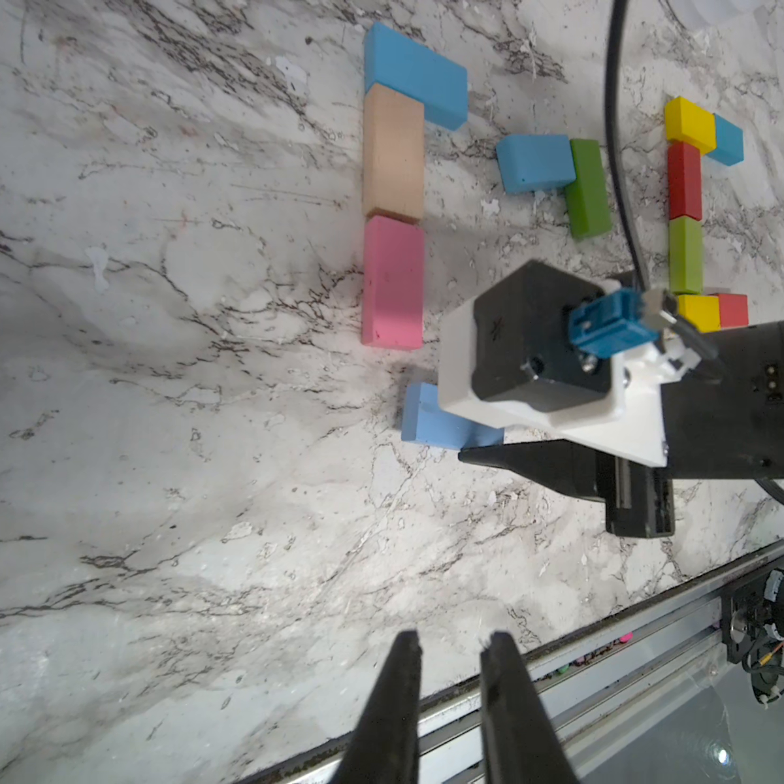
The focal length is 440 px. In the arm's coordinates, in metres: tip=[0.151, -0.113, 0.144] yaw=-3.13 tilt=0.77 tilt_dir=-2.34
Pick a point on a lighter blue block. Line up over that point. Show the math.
Lighter blue block: at (428, 426)
Going straight down, the gripper lands at: (284, 525)
Offset right in the image ≈ 0.062 m
Offset up in the image ≈ 0.043 m
Image right, in the arm's axes = (cos(yaw), sin(yaw)) = (cos(-3.13), sin(-3.13)) = (-1.000, -0.012)
Image up, in the arm's axes = (-sin(yaw), cos(yaw)) = (0.012, -1.000)
Move = offset right × image right + offset up × image up = 0.062 × (-1.000, -0.012) + 0.043 × (0.012, -1.000) = (-0.061, -0.044) m
New position = tip + move = (0.151, -0.113) + (-0.061, -0.044) = (0.090, -0.157) m
Length of the move = √((-0.061)² + (-0.044)²) = 0.075 m
Lined up before moving (within 0.02 m)? 0.075 ≥ 0.02, so no
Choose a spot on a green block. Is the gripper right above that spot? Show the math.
Green block: at (585, 191)
Going straight down, the gripper lands at: (284, 525)
Offset right in the image ≈ 0.192 m
Offset up in the image ≈ 0.195 m
Image right, in the arm's axes = (cos(yaw), sin(yaw)) = (cos(-3.13), sin(-3.13)) = (-1.000, -0.012)
Image up, in the arm's axes = (-sin(yaw), cos(yaw)) = (0.012, -1.000)
Move = offset right × image right + offset up × image up = 0.192 × (-1.000, -0.012) + 0.195 × (0.012, -1.000) = (-0.190, -0.197) m
New position = tip + move = (0.151, -0.113) + (-0.190, -0.197) = (-0.039, -0.310) m
Length of the move = √((-0.190)² + (-0.197)²) = 0.274 m
Lined up (within 0.02 m)? 0.274 ≥ 0.02, so no
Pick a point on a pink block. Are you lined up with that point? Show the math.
Pink block: at (393, 240)
Going straight down, the gripper lands at: (284, 525)
Offset right in the image ≈ 0.046 m
Offset up in the image ≈ 0.131 m
Image right, in the arm's axes = (cos(yaw), sin(yaw)) = (cos(-3.13), sin(-3.13)) = (-1.000, -0.012)
Image up, in the arm's axes = (-sin(yaw), cos(yaw)) = (0.012, -1.000)
Move = offset right × image right + offset up × image up = 0.046 × (-1.000, -0.012) + 0.131 × (0.012, -1.000) = (-0.044, -0.132) m
New position = tip + move = (0.151, -0.113) + (-0.044, -0.132) = (0.107, -0.245) m
Length of the move = √((-0.044)² + (-0.132)²) = 0.139 m
Lined up (within 0.02 m)? 0.139 ≥ 0.02, so no
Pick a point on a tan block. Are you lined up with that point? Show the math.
Tan block: at (393, 189)
Going straight down, the gripper lands at: (284, 525)
Offset right in the image ≈ 0.046 m
Offset up in the image ≈ 0.157 m
Image right, in the arm's axes = (cos(yaw), sin(yaw)) = (cos(-3.13), sin(-3.13)) = (-1.000, -0.012)
Image up, in the arm's axes = (-sin(yaw), cos(yaw)) = (0.012, -1.000)
Move = offset right × image right + offset up × image up = 0.046 × (-1.000, -0.012) + 0.157 × (0.012, -1.000) = (-0.044, -0.158) m
New position = tip + move = (0.151, -0.113) + (-0.044, -0.158) = (0.107, -0.271) m
Length of the move = √((-0.044)² + (-0.158)²) = 0.164 m
Lined up (within 0.02 m)? 0.164 ≥ 0.02, so no
